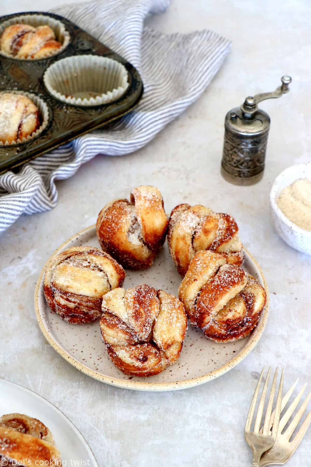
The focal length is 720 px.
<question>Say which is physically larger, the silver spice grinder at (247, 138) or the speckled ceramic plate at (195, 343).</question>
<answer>the speckled ceramic plate</answer>
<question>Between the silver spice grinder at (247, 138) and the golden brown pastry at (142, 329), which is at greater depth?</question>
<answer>the silver spice grinder</answer>
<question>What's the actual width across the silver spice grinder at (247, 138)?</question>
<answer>0.047 meters</answer>
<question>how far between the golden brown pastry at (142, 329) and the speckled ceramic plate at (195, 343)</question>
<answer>0.068 meters</answer>
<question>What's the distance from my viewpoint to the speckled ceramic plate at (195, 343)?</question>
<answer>0.639 meters</answer>
